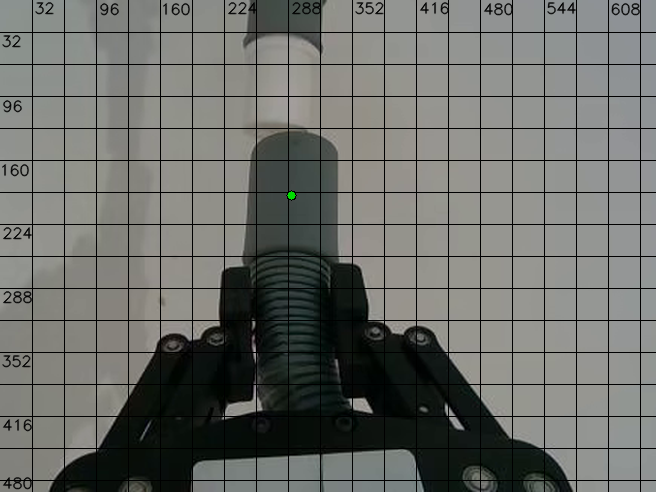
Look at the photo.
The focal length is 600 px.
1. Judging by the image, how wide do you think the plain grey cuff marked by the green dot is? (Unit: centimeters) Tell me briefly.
2.5 cm or so.
